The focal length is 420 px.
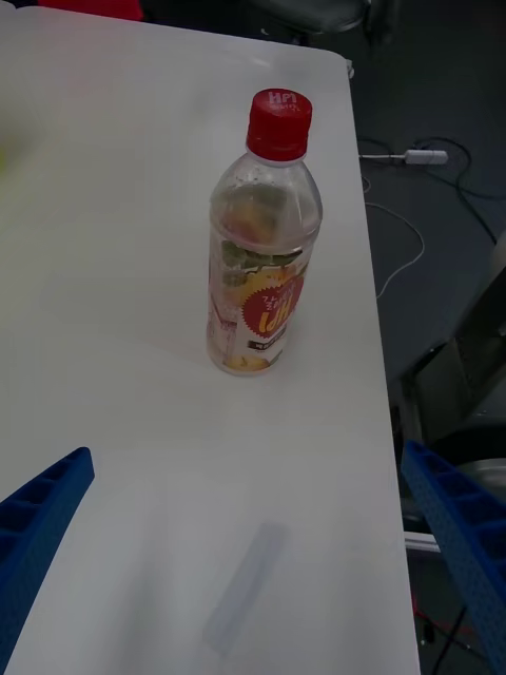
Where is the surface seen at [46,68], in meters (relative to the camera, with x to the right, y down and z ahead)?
(-0.300, -0.399, 0.602)

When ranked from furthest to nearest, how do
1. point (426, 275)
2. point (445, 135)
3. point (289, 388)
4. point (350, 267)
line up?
point (445, 135)
point (426, 275)
point (350, 267)
point (289, 388)

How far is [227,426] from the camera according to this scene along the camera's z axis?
12.69 inches

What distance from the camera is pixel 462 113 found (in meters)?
2.299

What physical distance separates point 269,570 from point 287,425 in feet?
0.337

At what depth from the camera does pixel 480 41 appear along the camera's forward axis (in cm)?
290.5

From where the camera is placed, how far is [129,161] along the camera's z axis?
497 millimetres

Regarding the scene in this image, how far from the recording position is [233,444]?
0.315 metres

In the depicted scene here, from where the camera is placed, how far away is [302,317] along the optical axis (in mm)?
391

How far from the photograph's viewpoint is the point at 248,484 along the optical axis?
0.299 m

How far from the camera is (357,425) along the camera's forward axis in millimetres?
335

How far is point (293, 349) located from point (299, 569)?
0.173 metres

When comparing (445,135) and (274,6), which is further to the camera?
(445,135)

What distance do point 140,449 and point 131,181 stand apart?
0.319 meters

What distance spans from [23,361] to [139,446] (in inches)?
4.81

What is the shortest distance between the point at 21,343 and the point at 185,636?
251 mm

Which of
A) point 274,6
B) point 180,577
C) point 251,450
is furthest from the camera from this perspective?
point 274,6

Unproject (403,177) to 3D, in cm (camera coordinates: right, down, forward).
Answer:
(69.8, -74.6, 189.9)

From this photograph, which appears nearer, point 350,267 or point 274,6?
point 350,267

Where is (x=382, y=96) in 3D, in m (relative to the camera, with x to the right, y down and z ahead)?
(0.736, -1.373, 2.320)

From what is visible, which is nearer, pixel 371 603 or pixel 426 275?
pixel 371 603

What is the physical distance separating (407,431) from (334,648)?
0.317m

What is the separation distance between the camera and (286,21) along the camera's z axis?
182.8 centimetres
